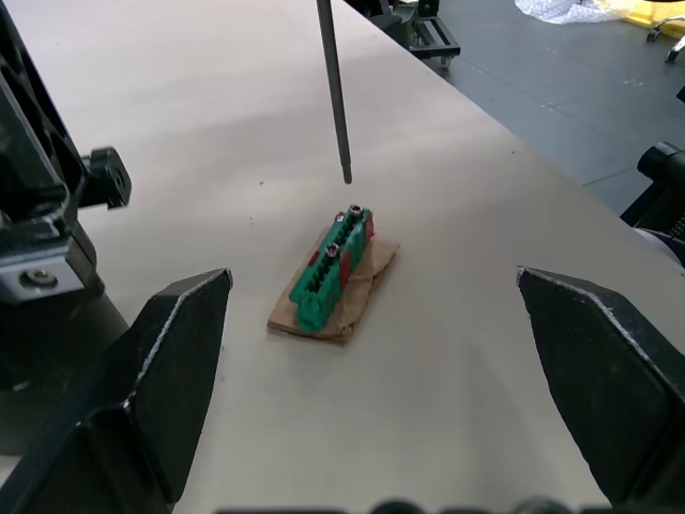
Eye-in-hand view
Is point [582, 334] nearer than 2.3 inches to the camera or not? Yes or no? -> no
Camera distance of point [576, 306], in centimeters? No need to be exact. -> 8 centimeters
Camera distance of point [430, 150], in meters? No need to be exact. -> 0.21 meters
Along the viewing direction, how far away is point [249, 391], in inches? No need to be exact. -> 5 inches
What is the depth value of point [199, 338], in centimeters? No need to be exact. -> 8 centimeters
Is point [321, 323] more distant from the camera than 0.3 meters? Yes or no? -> no
